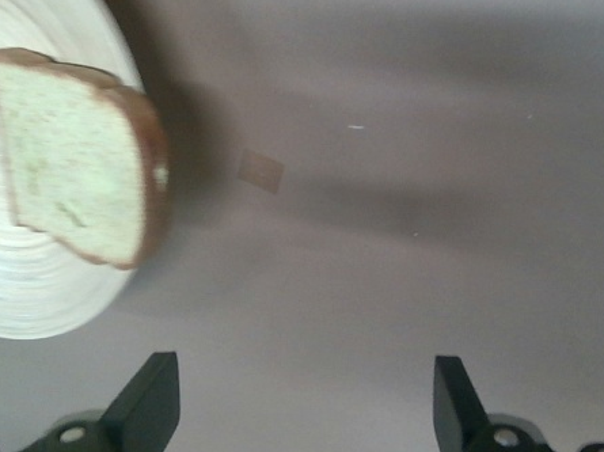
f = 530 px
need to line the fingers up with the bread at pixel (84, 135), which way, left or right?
Relative to the gripper, the bread at pixel (84, 135) is on the left.
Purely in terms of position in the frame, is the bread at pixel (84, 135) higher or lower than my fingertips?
The bread at pixel (84, 135) is higher in the frame.
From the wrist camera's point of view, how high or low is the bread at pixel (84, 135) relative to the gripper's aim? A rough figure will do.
Seen from the wrist camera, the bread at pixel (84, 135) sits off the gripper axis vertically, at 71mm up.
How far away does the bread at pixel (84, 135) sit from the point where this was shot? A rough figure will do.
The bread at pixel (84, 135) sits 310mm from the camera.
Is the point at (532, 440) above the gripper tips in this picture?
No.
